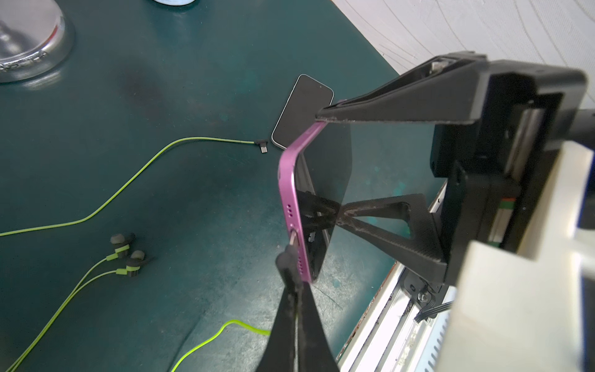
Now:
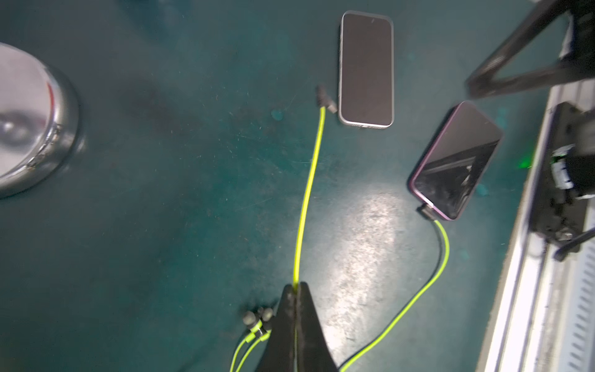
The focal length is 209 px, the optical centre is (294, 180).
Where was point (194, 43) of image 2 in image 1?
[184, 48]
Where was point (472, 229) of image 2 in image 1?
[350, 265]
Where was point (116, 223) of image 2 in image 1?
[48, 137]
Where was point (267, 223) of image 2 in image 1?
[176, 189]
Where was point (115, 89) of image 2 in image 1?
[106, 50]
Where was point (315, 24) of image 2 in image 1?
[279, 73]
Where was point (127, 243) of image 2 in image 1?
[47, 156]
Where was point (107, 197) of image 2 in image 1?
[53, 116]
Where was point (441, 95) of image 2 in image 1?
[357, 156]
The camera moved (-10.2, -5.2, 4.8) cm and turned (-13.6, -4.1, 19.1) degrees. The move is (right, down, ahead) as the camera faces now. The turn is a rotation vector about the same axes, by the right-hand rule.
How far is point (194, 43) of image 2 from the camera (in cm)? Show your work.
In image 1: (184, 48)
Lens distortion: small, but non-square pixels can throw off triangulation
Depth by eye ≈ 25.4 cm
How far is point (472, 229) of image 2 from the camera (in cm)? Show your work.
In image 1: (350, 265)
Lens distortion: small
Without the rotation = (350, 265) rotated by (13.6, 4.1, -19.1) degrees = (379, 189)
Parallax in x = 379 − 472 = -93 px
Pixels from centre = 379 − 294 = 85 px
Depth = (focal length × move right − pixels from centre × move ahead) / parallax = (209 × (-10.2) − 85 × 4.8) / (-93) = (-2131.8 − 408) / (-93) = -2539.8 / (-93) = 27.3 cm
